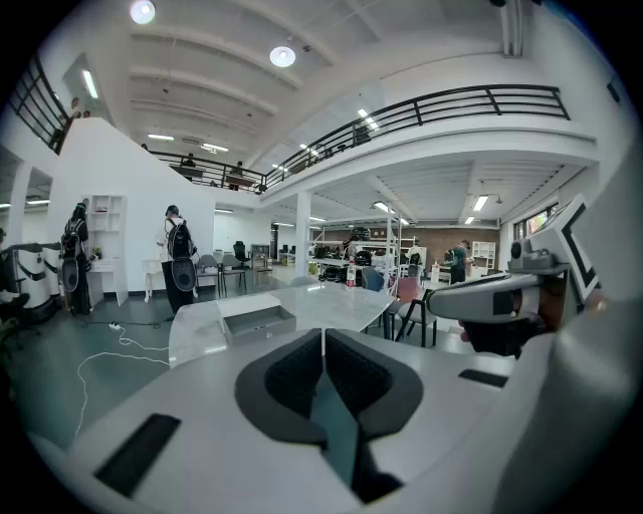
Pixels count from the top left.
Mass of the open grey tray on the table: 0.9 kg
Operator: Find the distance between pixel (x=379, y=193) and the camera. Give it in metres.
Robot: 3.78
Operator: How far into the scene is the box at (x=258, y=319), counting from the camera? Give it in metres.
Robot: 0.57
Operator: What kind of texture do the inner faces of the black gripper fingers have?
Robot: A fine, mesh-like textured surface
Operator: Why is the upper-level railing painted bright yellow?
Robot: The upper-level railing is actually black, not yellow.
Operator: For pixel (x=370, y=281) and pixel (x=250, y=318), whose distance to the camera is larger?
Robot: pixel (x=370, y=281)
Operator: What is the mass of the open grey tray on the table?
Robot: 0.9 kg
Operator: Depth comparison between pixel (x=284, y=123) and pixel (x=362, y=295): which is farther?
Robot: pixel (x=284, y=123)
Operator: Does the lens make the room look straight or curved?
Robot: Curved, like a fisheye view
